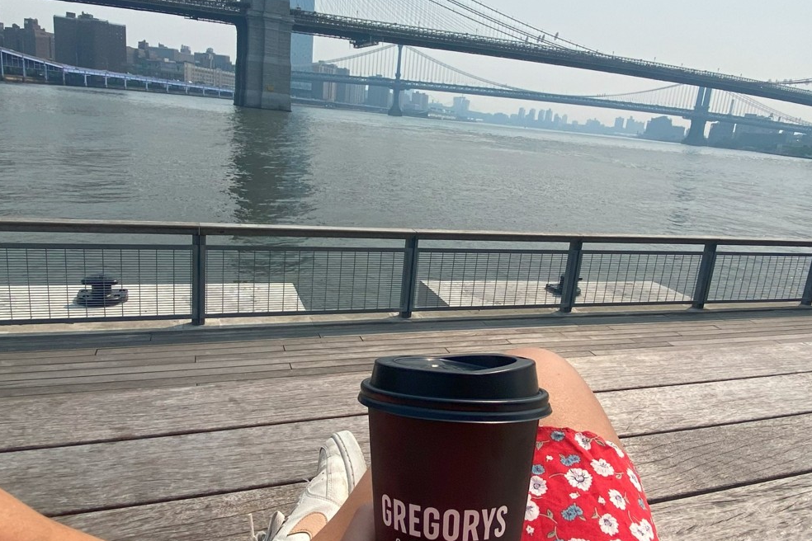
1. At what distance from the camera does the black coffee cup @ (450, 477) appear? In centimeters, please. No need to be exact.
The depth is 44cm.
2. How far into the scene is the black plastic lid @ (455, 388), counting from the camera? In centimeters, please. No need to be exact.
42cm from the camera.
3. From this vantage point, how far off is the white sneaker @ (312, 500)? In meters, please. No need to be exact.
Somewhere near 0.86m.
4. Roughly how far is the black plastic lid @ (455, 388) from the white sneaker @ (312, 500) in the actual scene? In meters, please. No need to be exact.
The distance is about 0.48m.
